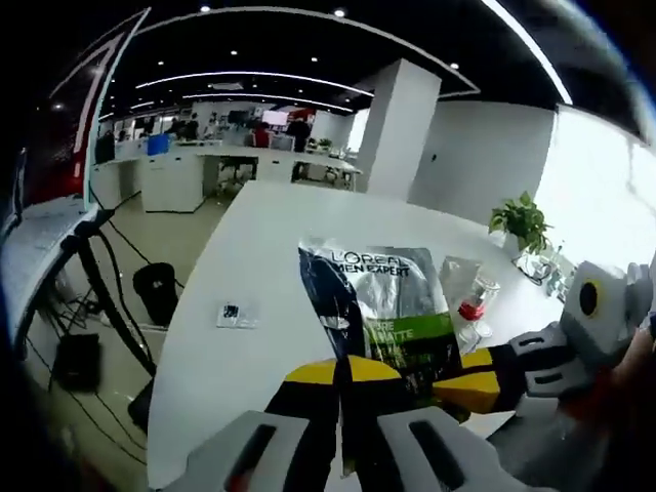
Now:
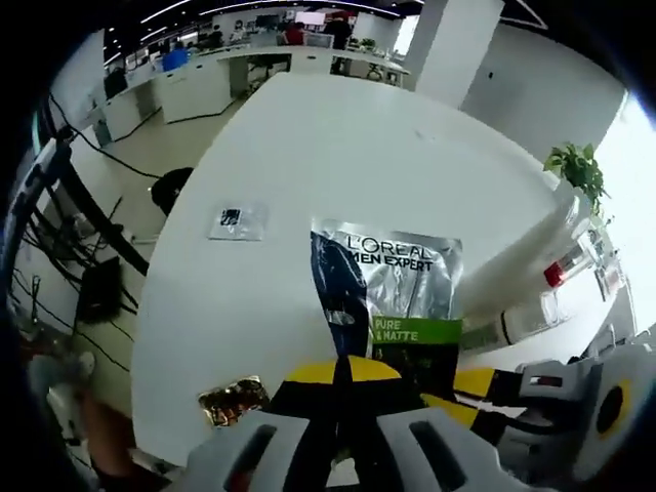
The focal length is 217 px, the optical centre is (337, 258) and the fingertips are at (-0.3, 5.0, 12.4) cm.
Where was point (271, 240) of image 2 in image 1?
[264, 328]
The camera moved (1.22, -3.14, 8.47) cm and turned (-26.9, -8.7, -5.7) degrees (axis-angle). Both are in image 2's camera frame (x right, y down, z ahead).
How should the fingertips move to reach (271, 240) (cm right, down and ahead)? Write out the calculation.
In image 1: (264, 328)
Lens distortion: too large to triangulate
Estimated depth ≈ 22.3 cm
Right of the camera ≈ -7.1 cm
Down from the camera ≈ -1.9 cm
From the fingertips = (right, down, depth) - fingertips = (-7.1, -1.9, 22.3) - (-0.3, 5.0, 12.4) = (-6.8, -6.9, 9.9) cm
Between the fingers? no
